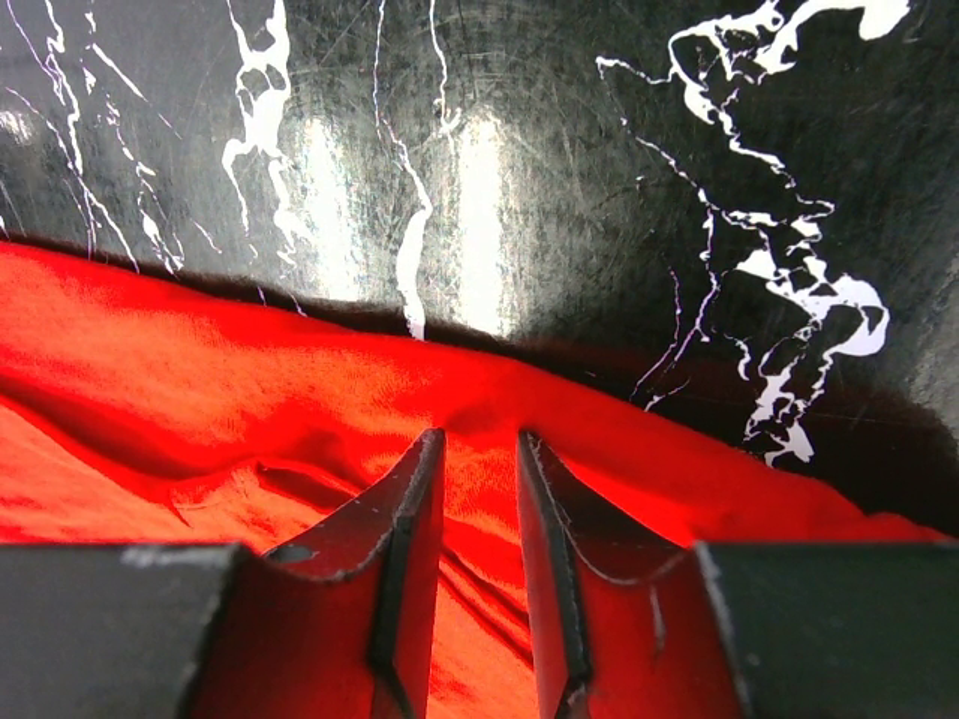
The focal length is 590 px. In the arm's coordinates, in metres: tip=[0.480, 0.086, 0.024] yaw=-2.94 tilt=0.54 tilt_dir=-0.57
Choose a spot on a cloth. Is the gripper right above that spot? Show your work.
Cloth: pixel (171, 412)
Going straight down, the gripper lands at: (485, 432)
Error right in the image ≈ -0.130 m
Error up in the image ≈ -0.030 m, ignoring height (the point only appears above the landing spot because of the viewpoint)
Image right, in the arm's axes = (cos(yaw), sin(yaw)) = (cos(-2.94), sin(-2.94)) = (-0.980, -0.200)
Image up, in the arm's axes = (-sin(yaw), cos(yaw)) = (0.200, -0.980)
Move = error right × image right + error up × image up = -0.130 × (-0.980, -0.200) + (-0.030) × (0.200, -0.980) = (0.121, 0.055) m
Target = tip + move = (0.480, 0.086) + (0.121, 0.055) = (0.601, 0.141) m
Length of the move = √(0.121² + 0.055²) = 0.133 m
Lined up (within 0.02 m)? 0.133 ≥ 0.02, so no
